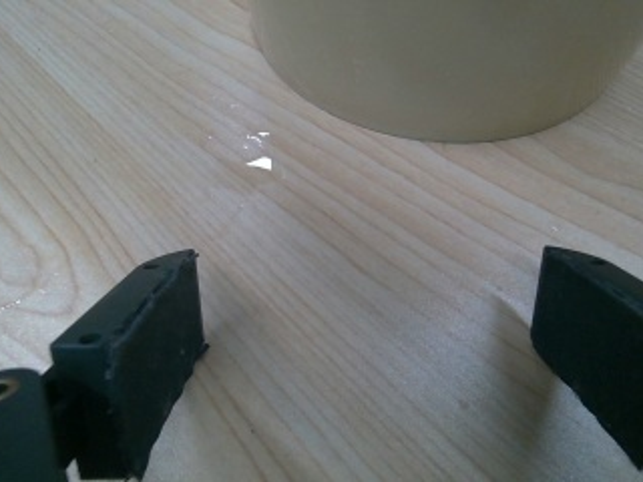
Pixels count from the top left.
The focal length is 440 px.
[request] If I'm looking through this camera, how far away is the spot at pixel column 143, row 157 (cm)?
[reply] 12.9 centimeters
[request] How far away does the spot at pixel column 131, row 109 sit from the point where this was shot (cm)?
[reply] 13.9 centimeters
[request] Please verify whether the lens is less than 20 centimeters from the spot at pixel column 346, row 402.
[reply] yep
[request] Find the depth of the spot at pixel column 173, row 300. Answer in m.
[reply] 0.073 meters
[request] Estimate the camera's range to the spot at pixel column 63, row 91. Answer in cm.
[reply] 14.3 centimeters
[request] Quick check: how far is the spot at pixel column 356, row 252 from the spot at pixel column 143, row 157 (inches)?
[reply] 2.7 inches
